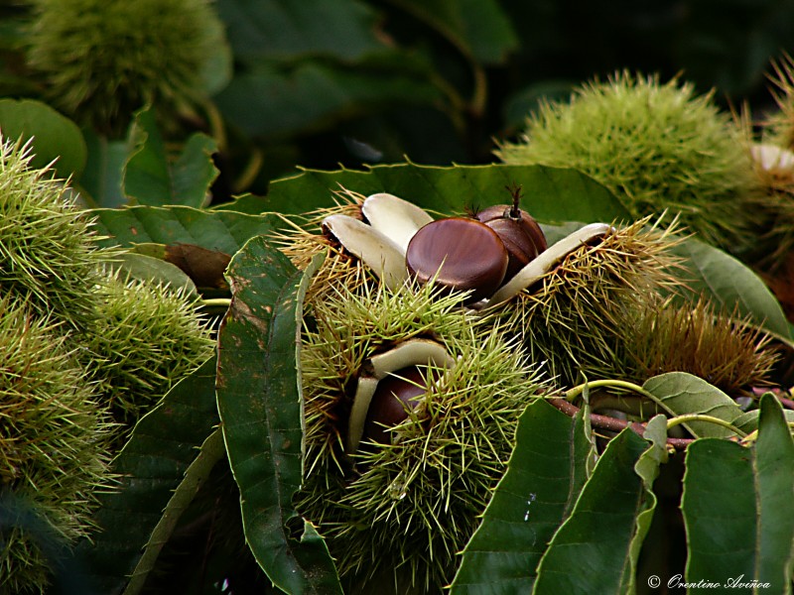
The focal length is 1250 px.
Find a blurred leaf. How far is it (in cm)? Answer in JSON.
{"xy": [457, 190], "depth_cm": 38.0}
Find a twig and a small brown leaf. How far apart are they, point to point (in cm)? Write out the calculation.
Twig: at (613, 422), depth ≈ 30.8 cm
Small brown leaf: at (199, 264), depth ≈ 35.1 cm
Difference across the image ≈ 11.6 cm
Depth difference = 35.1 − 30.8 = 4.3 cm
Distance = √(difference across the image² + depth difference²) = √(11.6² + 4.3²) = 12.4 cm
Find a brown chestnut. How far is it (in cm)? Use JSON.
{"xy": [459, 256], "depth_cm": 31.7}
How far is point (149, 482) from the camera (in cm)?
30.5
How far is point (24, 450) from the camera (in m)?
0.272
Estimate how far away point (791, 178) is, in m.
0.433
